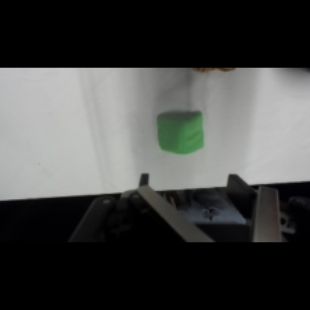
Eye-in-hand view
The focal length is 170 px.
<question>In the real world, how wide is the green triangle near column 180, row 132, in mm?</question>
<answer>about 100 millimeters</answer>
